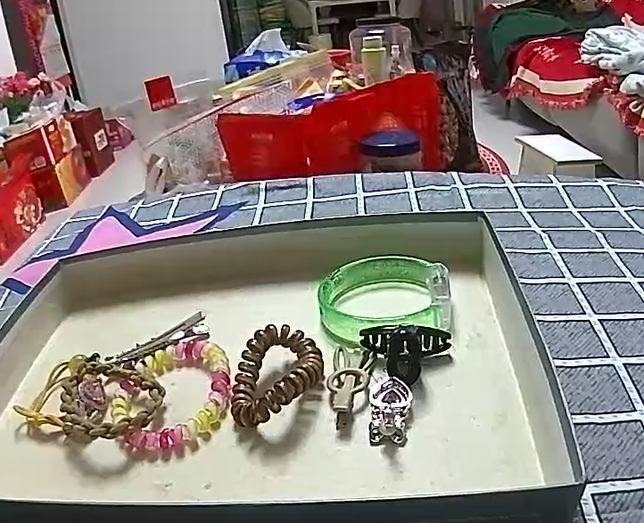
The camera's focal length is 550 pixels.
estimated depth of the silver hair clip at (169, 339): 294 millimetres
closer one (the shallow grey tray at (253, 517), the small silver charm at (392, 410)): the shallow grey tray
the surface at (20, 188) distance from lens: 2203 millimetres
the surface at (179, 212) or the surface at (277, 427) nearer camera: the surface at (277, 427)
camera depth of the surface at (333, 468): 208 millimetres
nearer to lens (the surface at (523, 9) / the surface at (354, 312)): the surface at (354, 312)
